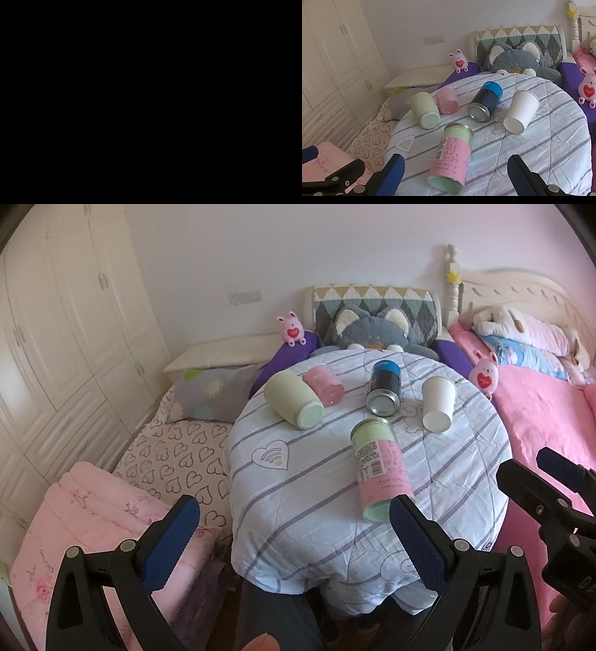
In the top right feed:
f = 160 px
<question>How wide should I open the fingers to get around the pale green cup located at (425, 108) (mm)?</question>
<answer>Probably around 70 millimeters.</answer>
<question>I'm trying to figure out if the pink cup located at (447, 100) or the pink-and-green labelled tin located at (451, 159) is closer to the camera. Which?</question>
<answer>That would be the pink-and-green labelled tin.</answer>
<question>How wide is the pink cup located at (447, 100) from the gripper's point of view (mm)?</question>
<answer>The pink cup located at (447, 100): about 61 millimeters.</answer>
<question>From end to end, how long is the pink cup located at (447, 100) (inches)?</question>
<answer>I make the pink cup located at (447, 100) about 3.4 inches.</answer>
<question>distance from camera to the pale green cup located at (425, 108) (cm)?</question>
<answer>Estimated at 43.6 centimeters.</answer>
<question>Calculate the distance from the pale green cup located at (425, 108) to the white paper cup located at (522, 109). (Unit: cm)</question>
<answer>25.2 centimeters</answer>
